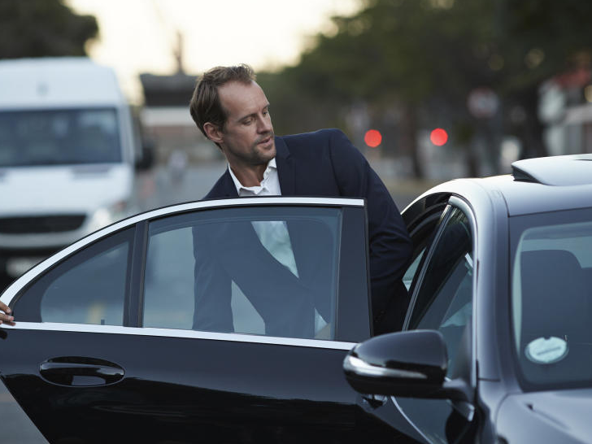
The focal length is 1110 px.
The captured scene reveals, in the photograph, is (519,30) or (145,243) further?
(519,30)

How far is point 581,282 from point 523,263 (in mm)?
202

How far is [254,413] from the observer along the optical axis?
2910 millimetres

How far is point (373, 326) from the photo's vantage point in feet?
10.2

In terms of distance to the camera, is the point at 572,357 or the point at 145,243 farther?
the point at 145,243

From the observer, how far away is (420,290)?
3319mm

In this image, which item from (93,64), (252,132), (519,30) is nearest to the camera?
(252,132)

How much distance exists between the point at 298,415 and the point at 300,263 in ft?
1.57

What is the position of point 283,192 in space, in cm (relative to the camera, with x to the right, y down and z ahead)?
(-4, -10, 366)

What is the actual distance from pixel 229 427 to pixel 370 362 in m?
0.58

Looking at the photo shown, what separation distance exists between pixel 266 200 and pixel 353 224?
0.27 metres

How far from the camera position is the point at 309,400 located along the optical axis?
2.87 meters

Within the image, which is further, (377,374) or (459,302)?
(459,302)

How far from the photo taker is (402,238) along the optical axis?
3352 mm

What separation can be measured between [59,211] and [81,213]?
0.25 meters

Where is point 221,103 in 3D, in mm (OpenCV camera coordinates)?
(-252, -401, 3744)

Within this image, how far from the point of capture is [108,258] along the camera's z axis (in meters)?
14.3

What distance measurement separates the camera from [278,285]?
315 centimetres

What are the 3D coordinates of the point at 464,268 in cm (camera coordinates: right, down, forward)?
(46, 13, 304)

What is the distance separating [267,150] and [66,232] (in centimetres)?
902

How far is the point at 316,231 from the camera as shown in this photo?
3.15 m

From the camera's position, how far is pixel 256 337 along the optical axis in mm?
3053

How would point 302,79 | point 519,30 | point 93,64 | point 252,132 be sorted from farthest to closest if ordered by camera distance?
point 302,79 → point 519,30 → point 93,64 → point 252,132
